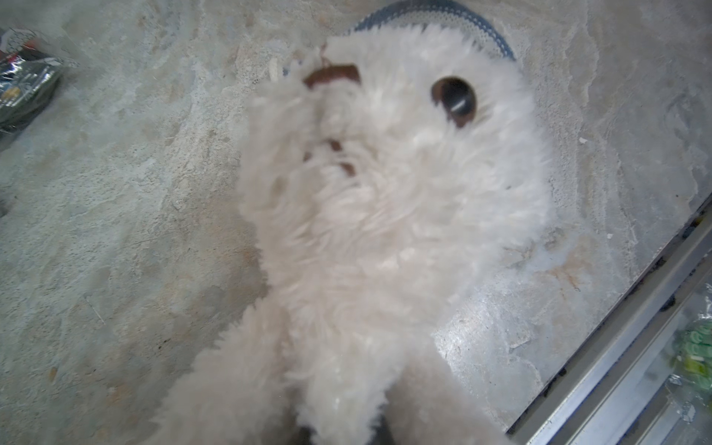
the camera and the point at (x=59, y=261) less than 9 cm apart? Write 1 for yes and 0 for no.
0
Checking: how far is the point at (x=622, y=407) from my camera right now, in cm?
Approximately 17.5 cm
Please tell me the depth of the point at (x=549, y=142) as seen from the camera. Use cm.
Approximately 22.4 cm
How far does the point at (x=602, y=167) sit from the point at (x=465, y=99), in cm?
Approximately 24.7 cm
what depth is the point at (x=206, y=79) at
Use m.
Approximately 0.223 m
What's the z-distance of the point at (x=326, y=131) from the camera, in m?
Approximately 0.060 m
